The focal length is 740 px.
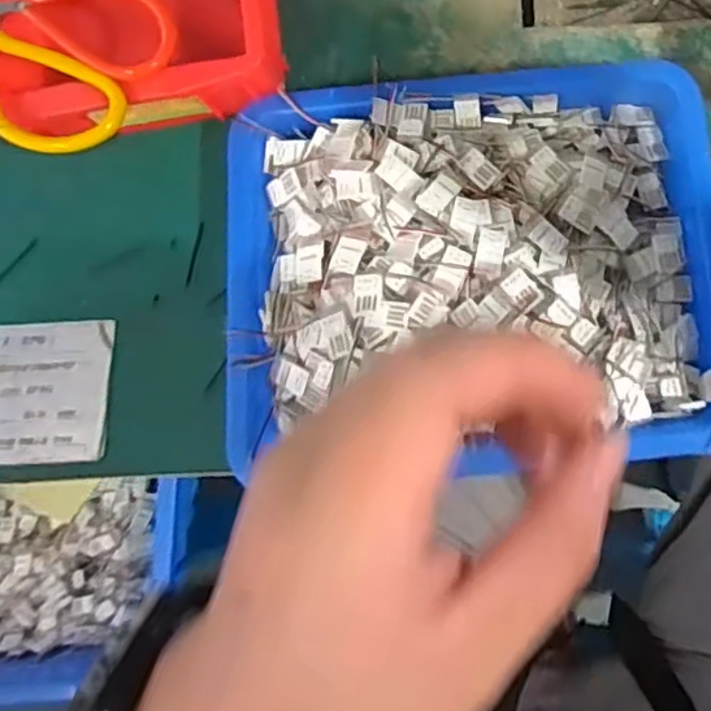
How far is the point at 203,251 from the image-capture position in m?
0.37

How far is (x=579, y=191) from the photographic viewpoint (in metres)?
0.32

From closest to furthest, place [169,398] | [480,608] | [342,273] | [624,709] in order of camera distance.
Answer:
1. [480,608]
2. [342,273]
3. [169,398]
4. [624,709]

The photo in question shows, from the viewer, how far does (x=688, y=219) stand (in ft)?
1.02

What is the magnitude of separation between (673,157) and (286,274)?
0.18 m

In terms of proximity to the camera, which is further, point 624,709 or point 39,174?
point 624,709

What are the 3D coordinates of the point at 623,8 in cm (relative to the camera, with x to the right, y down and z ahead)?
(14.0, -18.3, 34.8)

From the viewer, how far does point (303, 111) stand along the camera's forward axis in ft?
1.10

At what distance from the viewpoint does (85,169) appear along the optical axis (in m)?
0.38

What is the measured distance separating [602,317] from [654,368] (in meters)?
0.03

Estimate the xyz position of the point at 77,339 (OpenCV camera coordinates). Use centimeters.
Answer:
(-11.9, -1.3, 37.1)

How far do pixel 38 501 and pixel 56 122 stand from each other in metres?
0.40

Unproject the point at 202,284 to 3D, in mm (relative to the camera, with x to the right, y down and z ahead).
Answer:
(-68, -37, 366)

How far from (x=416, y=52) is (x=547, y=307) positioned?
0.482 feet

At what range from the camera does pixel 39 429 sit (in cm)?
37.5

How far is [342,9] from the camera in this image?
1.171 feet

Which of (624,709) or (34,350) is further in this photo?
(624,709)

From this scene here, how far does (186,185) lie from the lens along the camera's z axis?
14.47 inches

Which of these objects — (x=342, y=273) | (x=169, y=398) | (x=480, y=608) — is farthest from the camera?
(x=169, y=398)

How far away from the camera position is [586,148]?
0.33m

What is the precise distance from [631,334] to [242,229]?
17.5 centimetres

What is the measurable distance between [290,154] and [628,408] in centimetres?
18.8

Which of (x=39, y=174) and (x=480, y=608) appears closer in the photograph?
(x=480, y=608)
